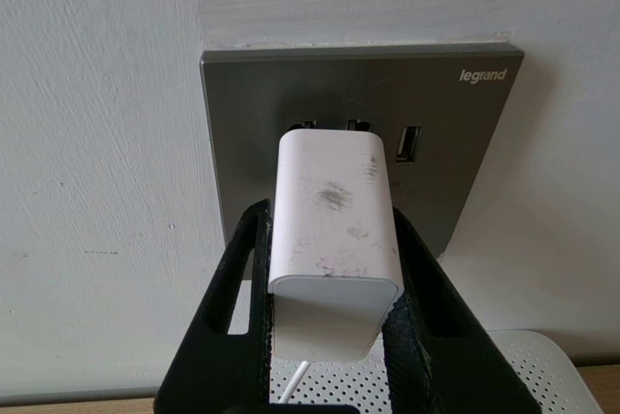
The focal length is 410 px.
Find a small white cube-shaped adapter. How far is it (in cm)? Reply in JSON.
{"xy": [337, 288], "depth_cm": 8.5}
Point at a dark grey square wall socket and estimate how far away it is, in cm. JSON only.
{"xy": [420, 94], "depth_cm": 11.3}
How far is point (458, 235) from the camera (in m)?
0.173
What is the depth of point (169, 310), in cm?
19.6
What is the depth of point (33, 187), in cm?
14.1
